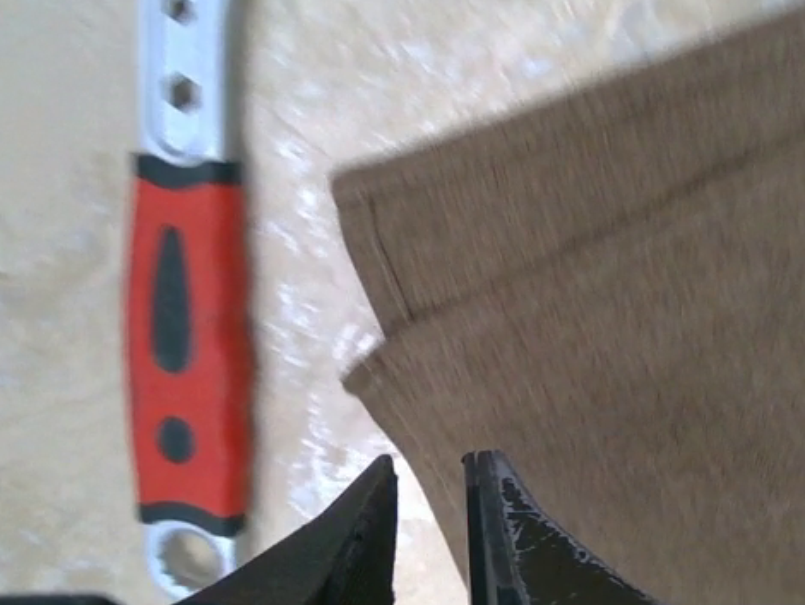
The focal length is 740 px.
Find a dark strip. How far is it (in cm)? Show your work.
Pixel: (173, 177)
Edge pixels: (136, 170), (242, 178)
Apparent size = sqrt((242 - 136)^2 + (178 - 170)^2) = 106 px
True size: about 2.7 cm
Depth = focal length * true size / apparent size = 740 * 2.7 / 106 = 18.8 cm
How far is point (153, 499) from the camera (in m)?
0.216
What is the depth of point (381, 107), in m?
0.194
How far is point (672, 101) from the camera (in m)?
0.183
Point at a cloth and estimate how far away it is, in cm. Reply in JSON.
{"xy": [785, 283], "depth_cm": 18.8}
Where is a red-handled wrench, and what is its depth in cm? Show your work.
Pixel: (189, 266)
Edge pixels: (128, 263), (248, 262)
Apparent size = sqrt((248 - 128)^2 + (263 - 262)^2) = 120 px
True size: about 3.2 cm
Depth = focal length * true size / apparent size = 740 * 3.2 / 120 = 19.7 cm
